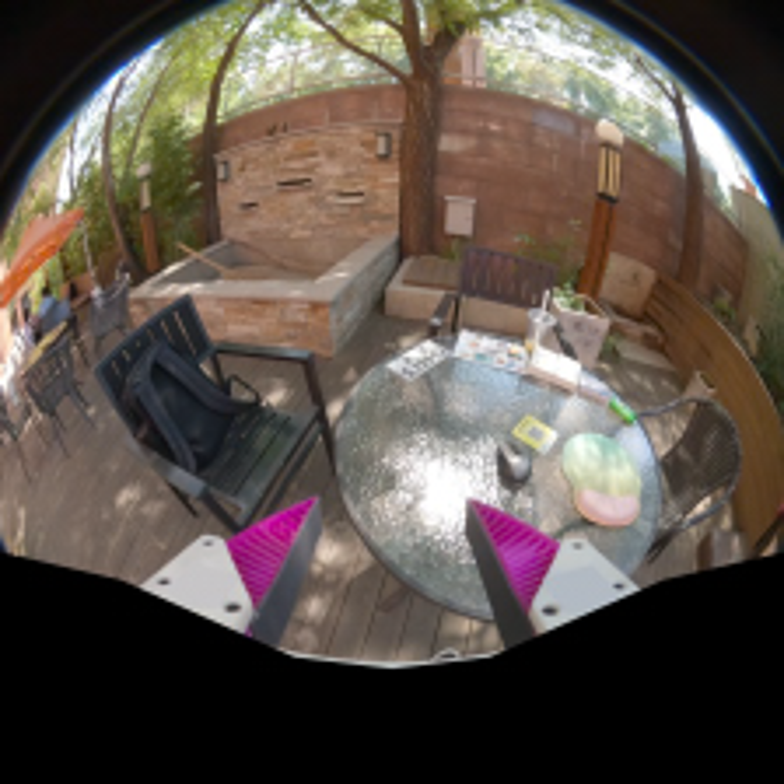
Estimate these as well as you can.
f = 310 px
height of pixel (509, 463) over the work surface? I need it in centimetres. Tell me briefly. Relative to the work surface, the height of pixel (509, 463) is 2.6cm.
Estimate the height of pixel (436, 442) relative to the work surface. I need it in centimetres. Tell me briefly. Relative to the work surface, the height of pixel (436, 442) is 0.0cm.
